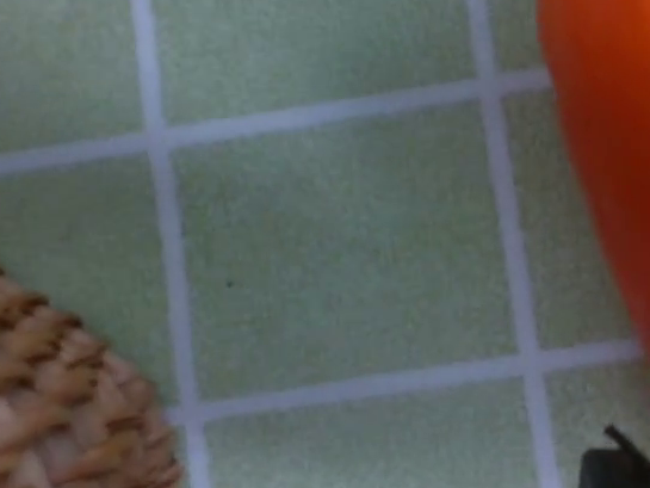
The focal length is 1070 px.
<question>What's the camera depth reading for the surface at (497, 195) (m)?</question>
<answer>0.150 m</answer>
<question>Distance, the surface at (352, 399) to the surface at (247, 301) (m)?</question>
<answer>0.020 m</answer>
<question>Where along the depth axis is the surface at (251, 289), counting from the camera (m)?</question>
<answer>0.153 m</answer>
